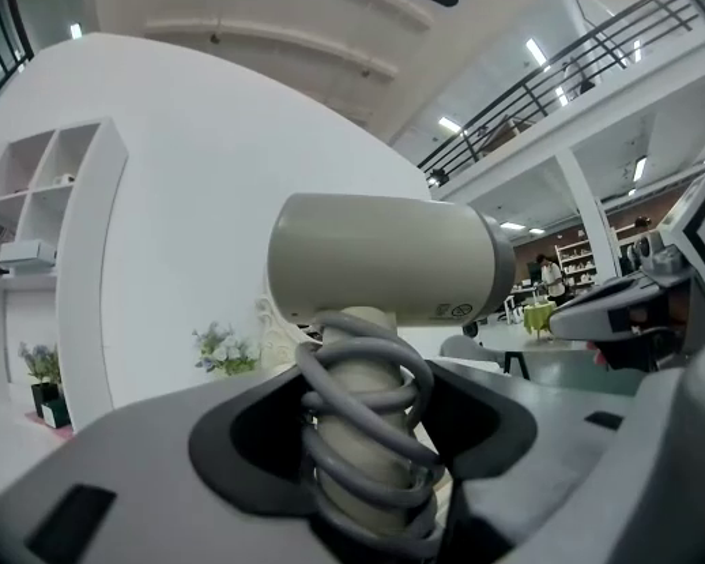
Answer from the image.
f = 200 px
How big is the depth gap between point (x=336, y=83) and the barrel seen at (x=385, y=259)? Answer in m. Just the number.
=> 3.46
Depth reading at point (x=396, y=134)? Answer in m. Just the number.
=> 4.17
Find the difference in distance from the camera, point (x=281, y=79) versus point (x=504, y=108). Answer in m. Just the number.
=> 1.14
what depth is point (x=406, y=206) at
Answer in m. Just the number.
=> 0.10
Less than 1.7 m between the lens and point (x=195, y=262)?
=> yes
